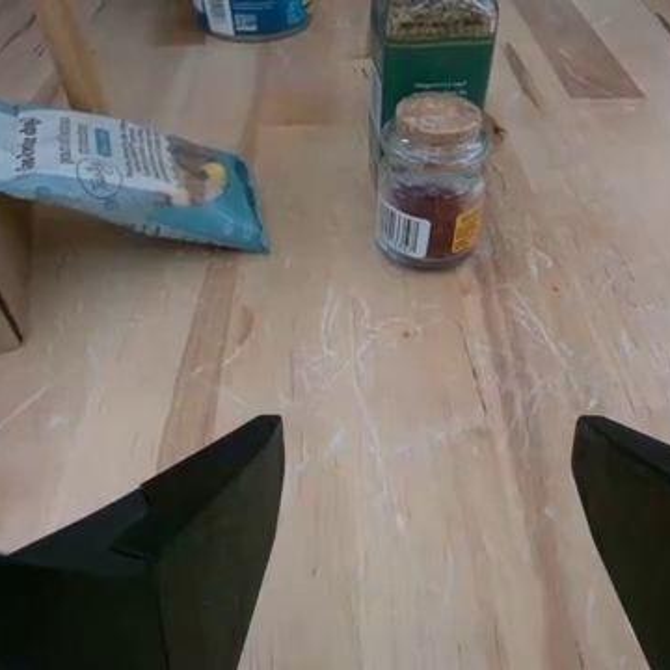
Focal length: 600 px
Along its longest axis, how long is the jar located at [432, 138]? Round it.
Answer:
Around 6 cm, longest side.
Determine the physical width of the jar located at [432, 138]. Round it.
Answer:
Around 4 cm across.
